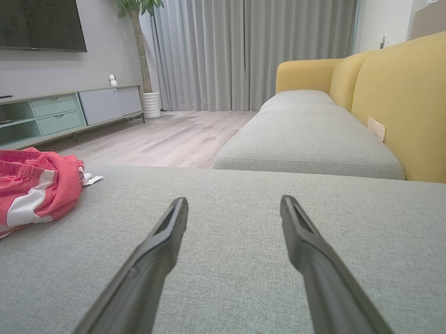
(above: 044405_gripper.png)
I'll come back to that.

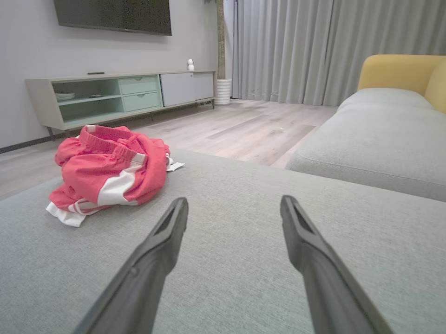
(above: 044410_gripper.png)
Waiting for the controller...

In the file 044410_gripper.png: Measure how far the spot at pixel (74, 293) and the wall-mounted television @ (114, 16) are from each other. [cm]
266 centimetres.
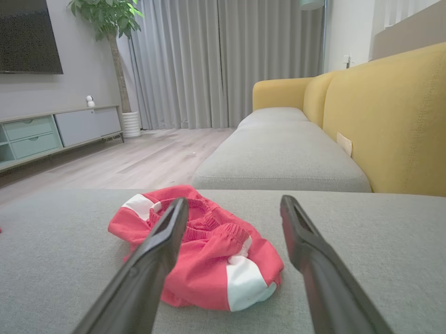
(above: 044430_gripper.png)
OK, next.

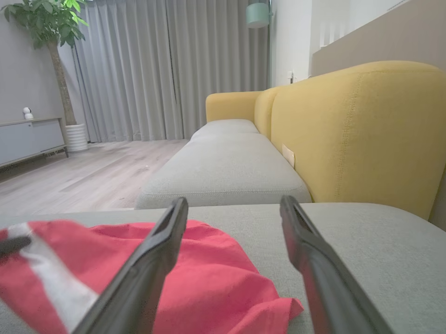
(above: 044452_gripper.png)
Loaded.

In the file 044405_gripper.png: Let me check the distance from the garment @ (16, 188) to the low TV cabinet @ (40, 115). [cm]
211 centimetres.
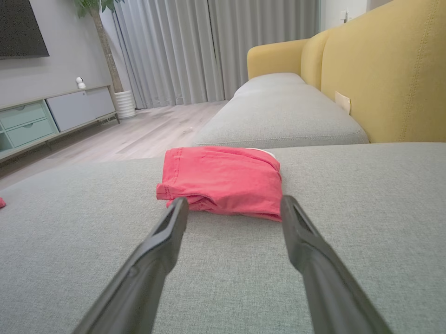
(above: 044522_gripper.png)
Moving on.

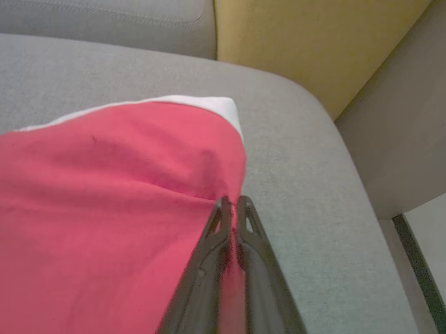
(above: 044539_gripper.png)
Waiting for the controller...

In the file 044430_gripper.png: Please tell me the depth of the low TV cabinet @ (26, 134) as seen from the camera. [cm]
198 centimetres.
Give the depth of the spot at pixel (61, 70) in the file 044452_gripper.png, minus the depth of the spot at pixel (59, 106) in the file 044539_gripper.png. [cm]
294 centimetres.
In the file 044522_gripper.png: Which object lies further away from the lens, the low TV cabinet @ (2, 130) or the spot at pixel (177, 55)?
The spot at pixel (177, 55).
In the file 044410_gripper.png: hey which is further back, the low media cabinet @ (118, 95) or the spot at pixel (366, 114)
The low media cabinet @ (118, 95).
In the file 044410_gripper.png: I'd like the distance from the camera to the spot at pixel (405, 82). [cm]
221 centimetres.
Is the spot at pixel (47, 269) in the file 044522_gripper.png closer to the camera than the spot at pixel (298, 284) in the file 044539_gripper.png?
No.
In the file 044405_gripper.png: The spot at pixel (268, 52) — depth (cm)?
353 centimetres.
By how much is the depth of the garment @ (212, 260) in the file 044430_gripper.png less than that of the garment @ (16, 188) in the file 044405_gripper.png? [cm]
10 centimetres.
